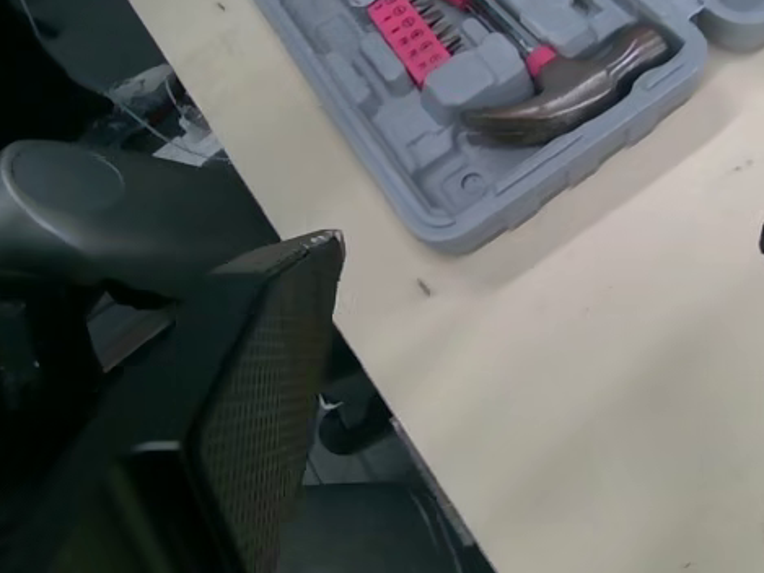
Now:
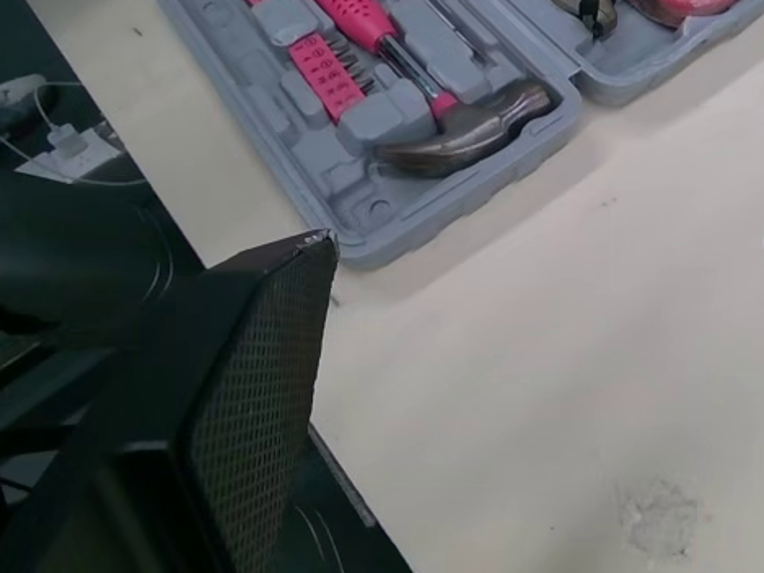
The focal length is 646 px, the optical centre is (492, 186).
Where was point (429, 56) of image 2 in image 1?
[522, 5]
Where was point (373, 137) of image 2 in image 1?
[461, 102]
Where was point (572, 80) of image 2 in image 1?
[694, 21]
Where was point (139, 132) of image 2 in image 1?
[221, 111]
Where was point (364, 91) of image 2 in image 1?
[450, 51]
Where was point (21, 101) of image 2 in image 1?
[156, 90]
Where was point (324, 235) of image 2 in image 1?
[331, 235]
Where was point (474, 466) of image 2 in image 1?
[587, 484]
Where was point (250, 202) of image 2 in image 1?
[333, 180]
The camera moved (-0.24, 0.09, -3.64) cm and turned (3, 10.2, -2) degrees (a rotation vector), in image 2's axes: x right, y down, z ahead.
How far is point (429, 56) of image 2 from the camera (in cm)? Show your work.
Match in image 1: (522, 5)
Lens distortion: small
Without the rotation = (522, 5) rotated by (-3, -10.2, 2) degrees = (413, 39)
Shift in y = 39 - 56 = -17 px
Pixels from centre = 39 - 186 = -147 px
Depth = (focal length · move down - pixels from centre · move ahead) / shift = (646 · 0.09 - (-147) · (-3.64)) / (-17) = (58.14 - 535.08) / (-17) = -476.94 / (-17) = 28.1 cm
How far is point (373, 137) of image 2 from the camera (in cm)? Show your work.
Match in image 1: (461, 102)
Lens distortion: small
Without the rotation = (461, 102) rotated by (-3, -10.2, 2) degrees = (346, 132)
Shift in x = 346 - 373 = -27 px
Pixels from centre = 346 - 492 = -146 px
Depth = (focal length · move right - pixels from centre · move ahead) / shift = (646 · (-0.24) - (-146) · (-3.64)) / (-27) = (-155.04 - 531.44) / (-27) = -686.48 / (-27) = 25.4 cm
